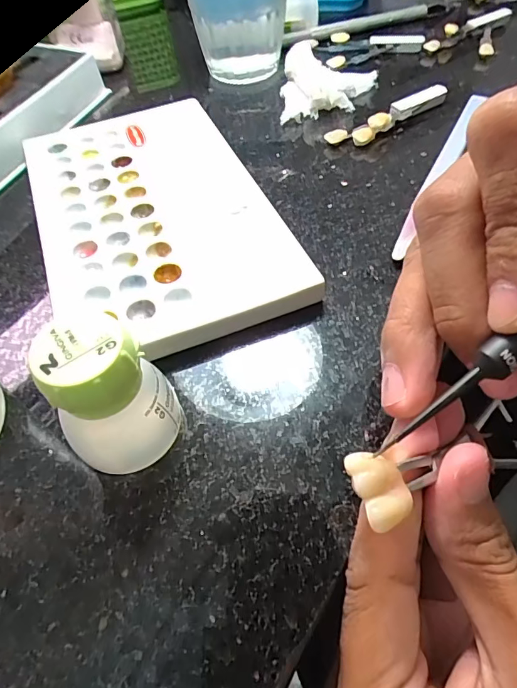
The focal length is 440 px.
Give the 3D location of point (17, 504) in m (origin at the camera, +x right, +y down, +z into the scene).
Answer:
(-0.070, 0.047, 0.127)

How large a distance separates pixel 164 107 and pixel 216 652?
0.796 ft

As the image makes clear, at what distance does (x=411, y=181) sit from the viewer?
0.663ft

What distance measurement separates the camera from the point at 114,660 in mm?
104

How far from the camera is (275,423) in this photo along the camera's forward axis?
0.449 ft

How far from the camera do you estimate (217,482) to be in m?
0.127

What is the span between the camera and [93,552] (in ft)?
0.387

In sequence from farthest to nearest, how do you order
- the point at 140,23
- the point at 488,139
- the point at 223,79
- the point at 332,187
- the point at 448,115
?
the point at 140,23, the point at 223,79, the point at 448,115, the point at 332,187, the point at 488,139

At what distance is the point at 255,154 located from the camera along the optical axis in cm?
22.5

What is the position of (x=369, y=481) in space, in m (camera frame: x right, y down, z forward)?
(0.025, 0.031, 0.098)

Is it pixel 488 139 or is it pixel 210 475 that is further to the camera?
pixel 210 475

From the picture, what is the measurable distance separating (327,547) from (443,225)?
0.286ft

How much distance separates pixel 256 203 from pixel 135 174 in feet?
0.210

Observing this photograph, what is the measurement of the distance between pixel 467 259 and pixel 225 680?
0.113 metres

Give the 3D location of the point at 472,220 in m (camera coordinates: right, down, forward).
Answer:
(0.050, -0.029, 0.103)

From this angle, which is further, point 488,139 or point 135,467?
point 135,467

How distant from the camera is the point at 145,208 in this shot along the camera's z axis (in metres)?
0.190

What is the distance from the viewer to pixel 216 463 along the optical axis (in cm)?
13.1

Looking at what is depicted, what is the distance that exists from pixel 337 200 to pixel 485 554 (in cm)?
14.9

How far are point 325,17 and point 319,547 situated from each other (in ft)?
1.231

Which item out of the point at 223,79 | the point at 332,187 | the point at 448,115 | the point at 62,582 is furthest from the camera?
the point at 223,79

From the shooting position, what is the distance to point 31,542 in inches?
4.74

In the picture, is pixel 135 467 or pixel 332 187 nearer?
pixel 135 467
